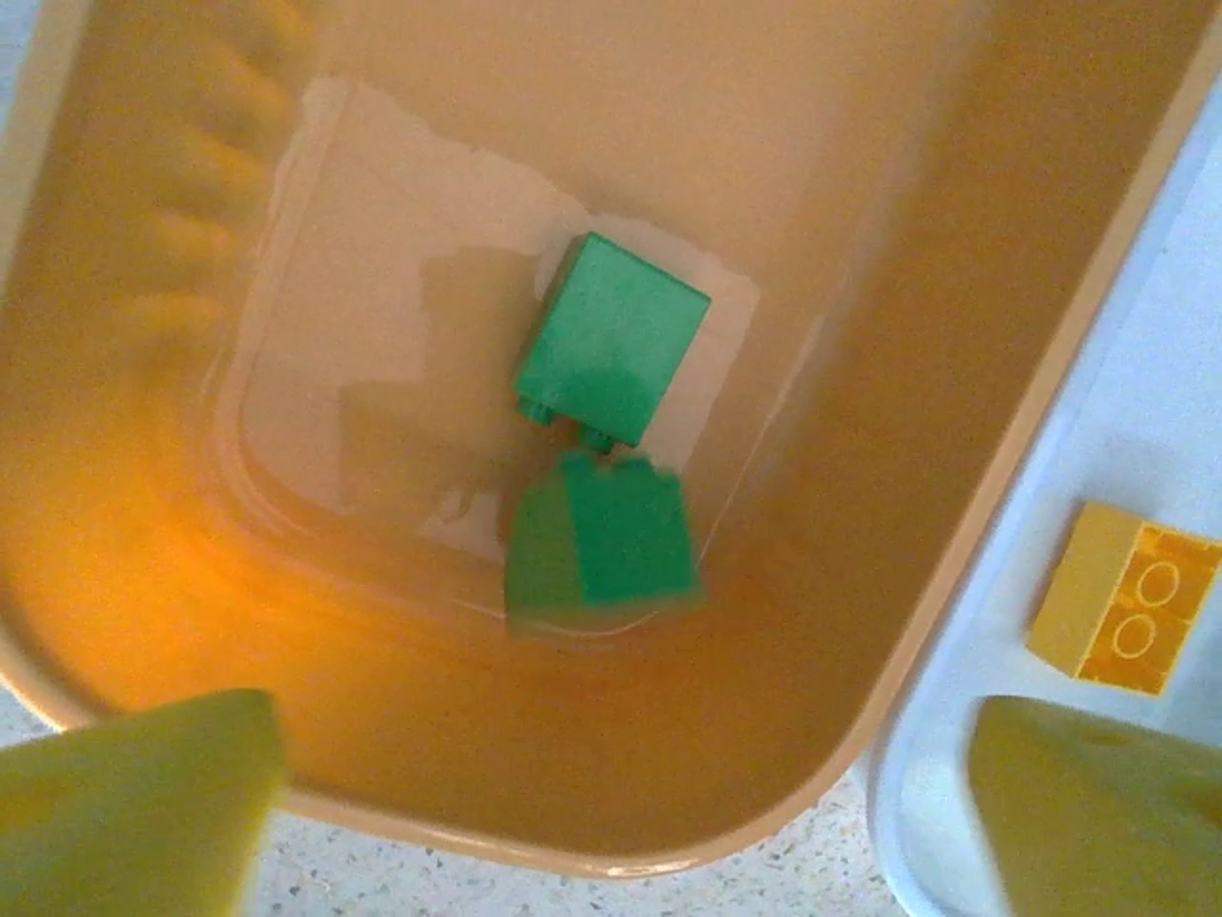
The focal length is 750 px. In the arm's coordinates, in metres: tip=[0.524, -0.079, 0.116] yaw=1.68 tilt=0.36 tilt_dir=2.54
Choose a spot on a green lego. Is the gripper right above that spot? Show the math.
Green lego: pixel (621, 323)
Going straight down, the gripper lands at: (539, 537)
Gap right in the image ~ 0.019 m
Gap up in the image ~ 0.048 m
Image right, in the arm's axes = (cos(yaw), sin(yaw)) = (cos(1.68), sin(1.68)) = (-0.109, 0.994)
Image up, in the arm's axes = (-sin(yaw), cos(yaw)) = (-0.994, -0.109)
Move = gap right * image right + gap up * image up = 0.019 * (-0.109, 0.994) + 0.048 * (-0.994, -0.109) = (-0.050, 0.014) m
Target = tip + move = (0.524, -0.079) + (-0.050, 0.014) = (0.474, -0.065) m
Distance to move = sqrt((-0.050)**2 + 0.014**2) = 0.052 m
Lined up (within 0.02 m)? 0.052 >= 0.02, so no
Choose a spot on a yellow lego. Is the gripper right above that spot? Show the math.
Yellow lego: pixel (1135, 577)
Going straight down, the gripper lands at: (539, 537)
Gap right in the image ~ 0.161 m
Gap up in the image ~ -0.021 m
Image right, in the arm's axes = (cos(yaw), sin(yaw)) = (cos(1.68), sin(1.68)) = (-0.109, 0.994)
Image up, in the arm's axes = (-sin(yaw), cos(yaw)) = (-0.994, -0.109)
Move = gap right * image right + gap up * image up = 0.161 * (-0.109, 0.994) + (-0.021) * (-0.994, -0.109) = (0.003, 0.162) m
Target = tip + move = (0.524, -0.079) + (0.003, 0.162) = (0.527, 0.083) m
Distance to move = sqrt(0.003**2 + 0.162**2) = 0.162 m
Lined up (within 0.02 m)? 0.162 >= 0.02, so no
